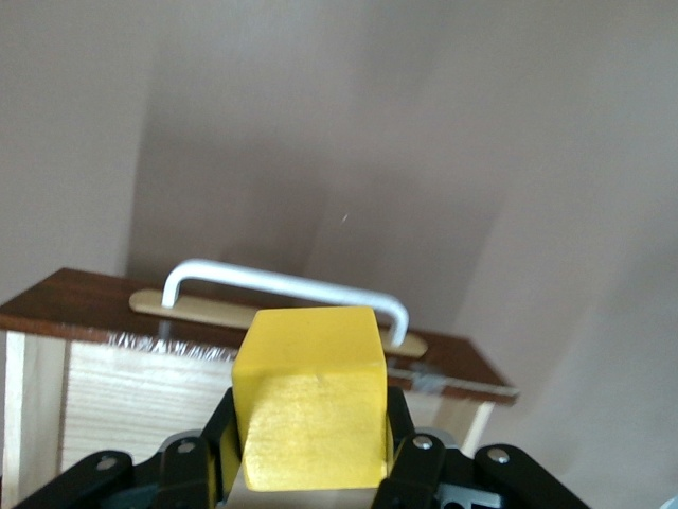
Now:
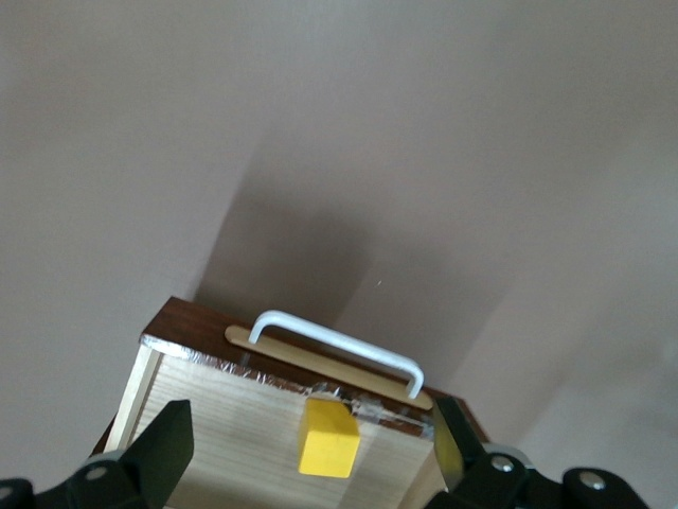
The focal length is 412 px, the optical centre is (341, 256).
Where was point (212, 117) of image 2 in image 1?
[85, 35]
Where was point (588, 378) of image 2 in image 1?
[618, 291]
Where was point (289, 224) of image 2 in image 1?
[218, 161]
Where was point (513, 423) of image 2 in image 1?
[537, 360]
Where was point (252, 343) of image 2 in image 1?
[168, 306]
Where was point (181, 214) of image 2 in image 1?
[82, 173]
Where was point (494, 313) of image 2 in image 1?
[493, 232]
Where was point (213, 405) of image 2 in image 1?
[152, 397]
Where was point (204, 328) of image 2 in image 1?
[100, 297]
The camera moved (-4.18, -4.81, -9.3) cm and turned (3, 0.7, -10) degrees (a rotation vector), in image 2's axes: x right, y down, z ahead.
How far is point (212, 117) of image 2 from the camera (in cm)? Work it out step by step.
Same point in image 1: (85, 35)
Lens distortion: small
Without the rotation = (85, 35) rotated by (-3, -0.7, 10) degrees = (125, 20)
Disparity in y = 20 − 117 = -97 px
Pixels from centre = 20 − 256 = -236 px
Depth = (focal length × move down − pixels from centre × move ahead) / disparity = (412 × (-4.81) − (-236) × (-9.3)) / (-97) = (-1981.72 − 2194.8) / (-97) = -4176.52 / (-97) = 43.1 cm
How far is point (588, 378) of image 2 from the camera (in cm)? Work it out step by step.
Same point in image 1: (618, 291)
Lens distortion: small
Without the rotation = (618, 291) rotated by (-3, -0.7, 10) degrees = (601, 360)
Disparity in y = 360 − 378 = -18 px
Pixels from centre = 360 − 256 = 104 px
Depth = (focal length × move down − pixels from centre × move ahead) / disparity = (412 × (-4.81) − 104 × (-9.3)) / (-18) = (-1981.72 − (-967.2)) / (-18) = -1014.52 / (-18) = 56.4 cm
